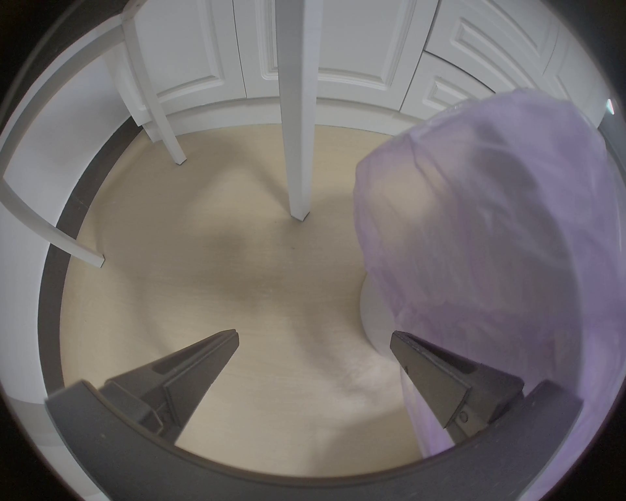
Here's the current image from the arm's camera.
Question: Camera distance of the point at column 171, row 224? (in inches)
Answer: 10.7 in

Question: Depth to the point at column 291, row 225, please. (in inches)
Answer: 11.2 in

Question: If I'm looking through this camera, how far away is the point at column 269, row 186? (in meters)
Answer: 0.315 m

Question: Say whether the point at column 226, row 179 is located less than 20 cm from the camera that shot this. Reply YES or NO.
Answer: NO

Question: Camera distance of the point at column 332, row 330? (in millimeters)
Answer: 226 mm

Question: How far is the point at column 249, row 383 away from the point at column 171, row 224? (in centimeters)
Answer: 31.7 cm

